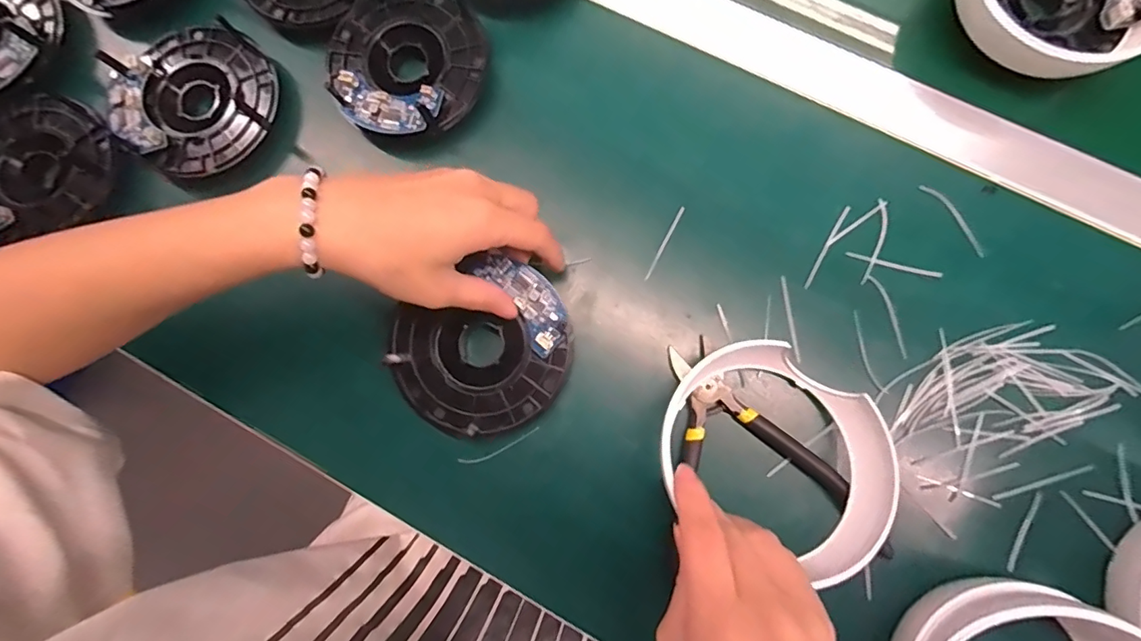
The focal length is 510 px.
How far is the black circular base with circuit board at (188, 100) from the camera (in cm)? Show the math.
Edge pixels: (106, 98), (279, 98)
True span ≈ 10.8 cm
Span in pixels = 279 − 106 = 173 px
Depth = focal length × true span ÷ span in pixels = 510 × 10.8 ÷ 173 = 31.8 cm
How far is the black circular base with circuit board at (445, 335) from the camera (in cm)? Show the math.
Edge pixels: (383, 356), (573, 356)
True span ≈ 10.8 cm
Span in pixels = 573 − 383 = 190 px
Depth = focal length × true span ÷ span in pixels = 510 × 10.8 ÷ 190 = 29.0 cm
